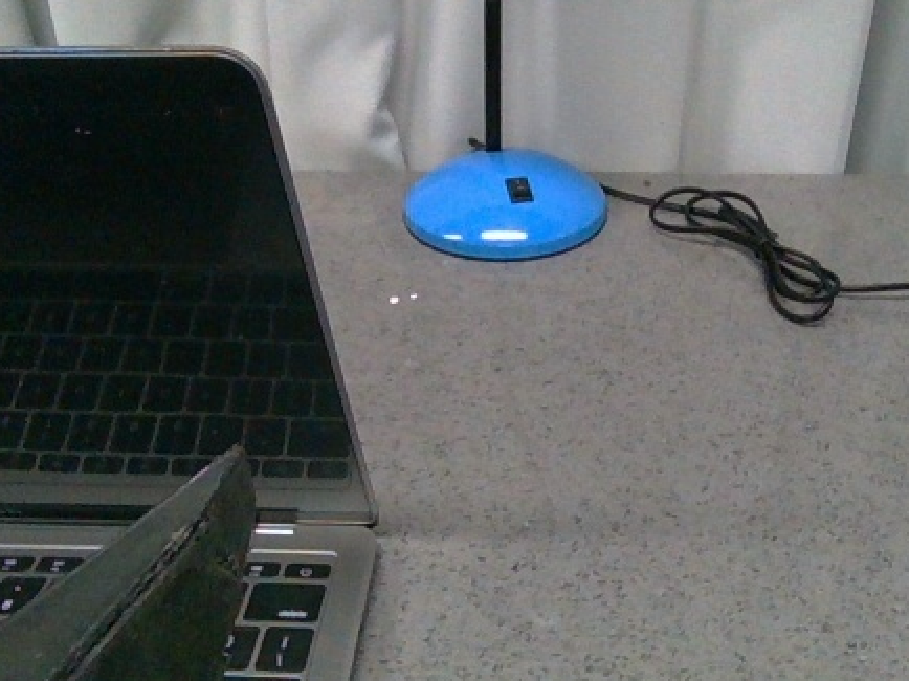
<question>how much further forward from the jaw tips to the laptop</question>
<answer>Approx. 0.151m.</answer>
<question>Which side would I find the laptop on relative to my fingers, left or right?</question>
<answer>Left.</answer>
